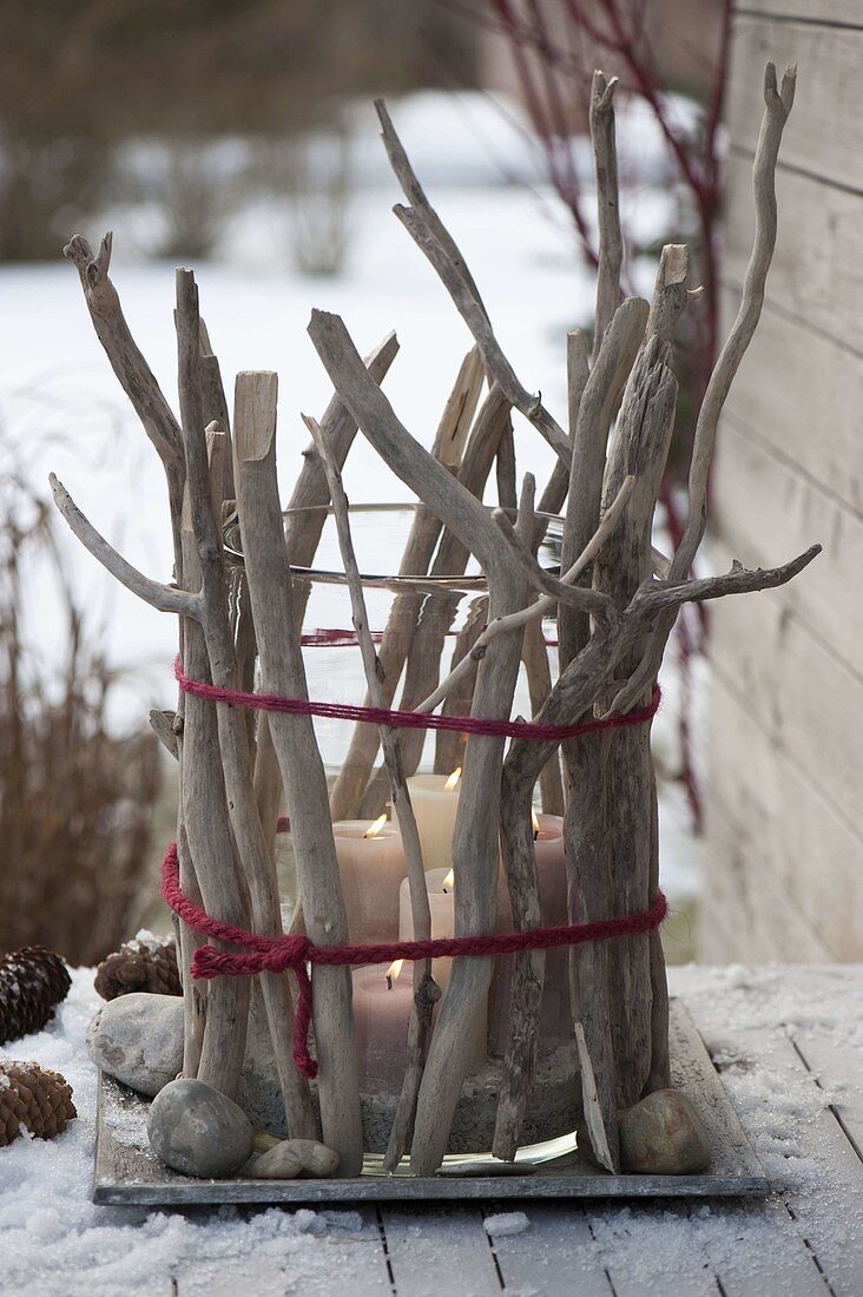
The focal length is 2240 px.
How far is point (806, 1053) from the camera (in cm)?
170.5
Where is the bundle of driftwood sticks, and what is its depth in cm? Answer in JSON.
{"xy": [481, 672], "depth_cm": 141.1}
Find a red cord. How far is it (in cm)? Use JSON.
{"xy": [412, 716], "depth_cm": 139.9}
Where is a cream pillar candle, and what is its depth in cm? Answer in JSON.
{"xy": [442, 929], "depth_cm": 147.4}
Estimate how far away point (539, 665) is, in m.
1.507
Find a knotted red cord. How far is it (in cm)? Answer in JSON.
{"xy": [364, 955], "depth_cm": 141.8}
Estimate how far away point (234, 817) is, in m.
1.443
